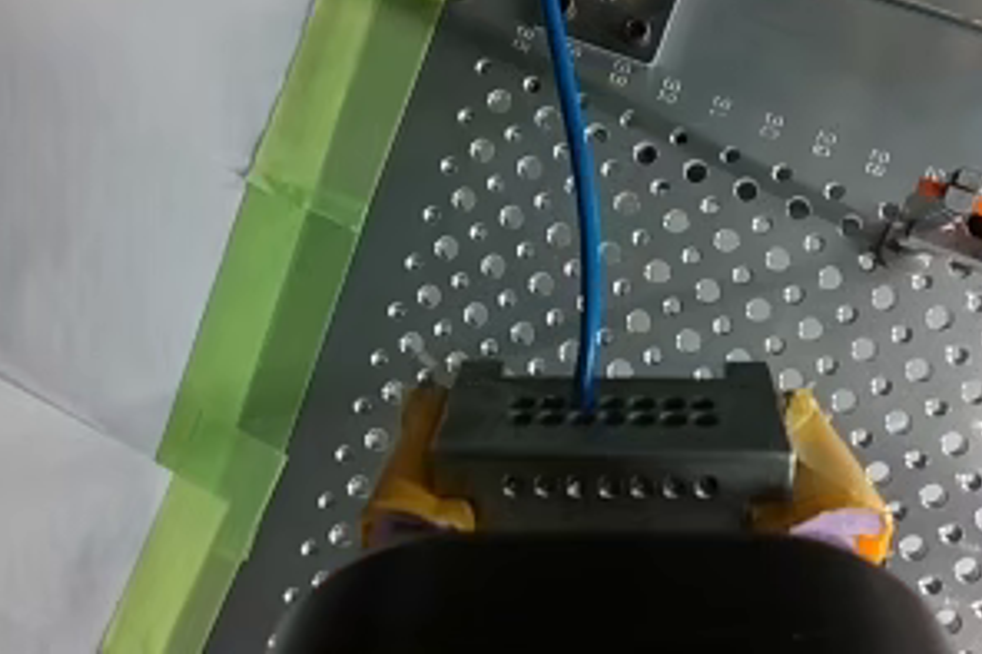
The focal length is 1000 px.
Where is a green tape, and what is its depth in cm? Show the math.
Location: (313, 180)
Edges: (211, 296), (324, 335)
Size in pixels = √((324 - 211)² + (335 - 296)²) = 120 px
True size ≈ 4.9 cm
Distance = focal length × true size / size in pixels = 1000 × 4.9 / 120 = 40.8 cm
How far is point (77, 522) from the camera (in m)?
0.41
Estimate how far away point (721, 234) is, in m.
0.37
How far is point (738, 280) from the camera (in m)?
0.37
